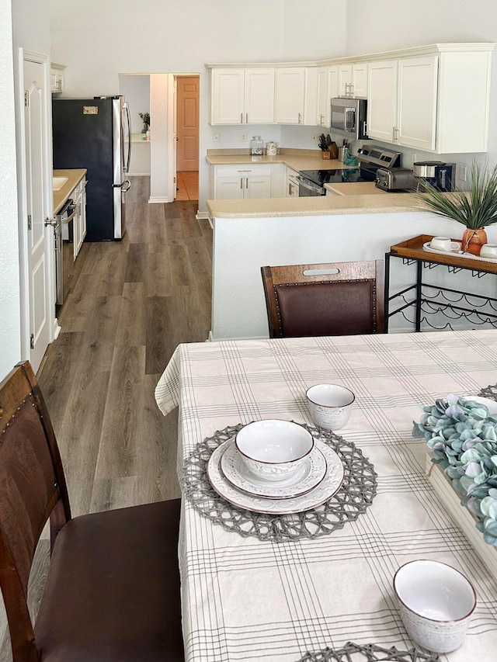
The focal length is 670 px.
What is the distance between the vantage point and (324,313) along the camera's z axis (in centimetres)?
239

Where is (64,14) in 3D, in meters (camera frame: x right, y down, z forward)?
(-2.16, -3.73, 7.85)

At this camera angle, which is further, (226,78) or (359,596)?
(226,78)

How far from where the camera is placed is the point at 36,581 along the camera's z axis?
224 centimetres

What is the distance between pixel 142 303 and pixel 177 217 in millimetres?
3972

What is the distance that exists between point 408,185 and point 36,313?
2983 millimetres

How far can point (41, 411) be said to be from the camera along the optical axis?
1567 millimetres

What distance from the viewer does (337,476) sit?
1.32 m

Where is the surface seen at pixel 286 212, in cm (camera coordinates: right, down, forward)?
(22, -67, 378)

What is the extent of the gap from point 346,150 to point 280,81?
1.37m

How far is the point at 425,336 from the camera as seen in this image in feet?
7.14

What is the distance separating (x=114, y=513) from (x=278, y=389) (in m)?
0.53

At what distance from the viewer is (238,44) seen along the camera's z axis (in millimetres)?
8156

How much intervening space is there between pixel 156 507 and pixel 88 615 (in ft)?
1.28

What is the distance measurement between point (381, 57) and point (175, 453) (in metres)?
3.77

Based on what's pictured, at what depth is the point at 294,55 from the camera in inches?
318

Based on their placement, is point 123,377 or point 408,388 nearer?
point 408,388

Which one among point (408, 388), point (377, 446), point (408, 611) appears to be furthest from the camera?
point (408, 388)

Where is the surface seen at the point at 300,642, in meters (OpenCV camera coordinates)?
(0.07, 0.44, 0.93)

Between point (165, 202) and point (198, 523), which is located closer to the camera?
point (198, 523)

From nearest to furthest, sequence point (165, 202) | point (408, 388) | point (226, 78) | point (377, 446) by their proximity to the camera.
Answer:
point (377, 446) → point (408, 388) → point (226, 78) → point (165, 202)

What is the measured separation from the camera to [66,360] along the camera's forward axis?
4.22 metres

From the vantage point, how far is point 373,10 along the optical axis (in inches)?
257
